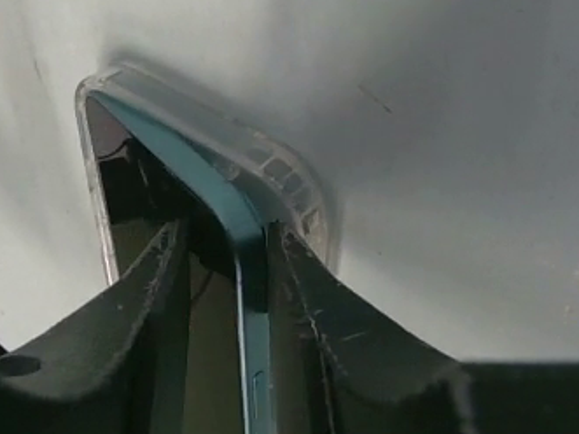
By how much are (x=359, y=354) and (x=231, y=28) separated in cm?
8.2

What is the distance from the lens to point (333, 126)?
5.39 inches

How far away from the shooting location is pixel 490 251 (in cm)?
12.9

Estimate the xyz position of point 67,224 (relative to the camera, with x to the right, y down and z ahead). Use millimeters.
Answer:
(-81, 3, 246)

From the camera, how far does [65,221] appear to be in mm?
245

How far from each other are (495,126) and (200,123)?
0.070 m

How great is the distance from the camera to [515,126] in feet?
0.367

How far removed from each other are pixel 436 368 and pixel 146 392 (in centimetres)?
3.3

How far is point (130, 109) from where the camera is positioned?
0.165 m

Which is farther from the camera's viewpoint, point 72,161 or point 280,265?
point 72,161

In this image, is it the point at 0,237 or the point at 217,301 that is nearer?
the point at 217,301

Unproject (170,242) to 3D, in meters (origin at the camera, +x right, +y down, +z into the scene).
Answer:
(-0.022, 0.005, 0.128)

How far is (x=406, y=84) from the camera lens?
0.395 ft

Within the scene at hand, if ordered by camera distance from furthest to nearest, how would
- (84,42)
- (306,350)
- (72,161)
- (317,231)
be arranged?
(72,161) → (84,42) → (317,231) → (306,350)

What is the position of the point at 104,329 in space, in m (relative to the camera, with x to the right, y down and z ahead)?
(-0.024, 0.014, 0.088)

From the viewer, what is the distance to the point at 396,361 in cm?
7.8

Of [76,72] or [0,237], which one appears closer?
[76,72]

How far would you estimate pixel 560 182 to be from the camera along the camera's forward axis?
113mm

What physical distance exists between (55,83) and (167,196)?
0.064 metres

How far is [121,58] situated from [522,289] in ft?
0.354

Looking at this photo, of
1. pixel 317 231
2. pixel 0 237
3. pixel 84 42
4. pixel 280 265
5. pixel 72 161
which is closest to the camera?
pixel 280 265

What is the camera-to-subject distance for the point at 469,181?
0.124 metres

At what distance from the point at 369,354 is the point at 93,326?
36mm
